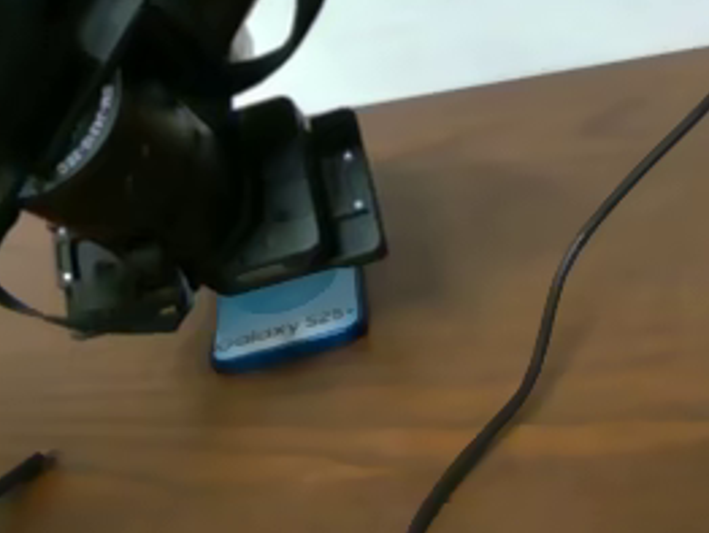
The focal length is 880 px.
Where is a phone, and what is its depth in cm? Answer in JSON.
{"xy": [296, 317], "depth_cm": 39.9}
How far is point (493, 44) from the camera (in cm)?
59.3
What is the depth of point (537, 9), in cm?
57.6
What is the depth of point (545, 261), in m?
0.414
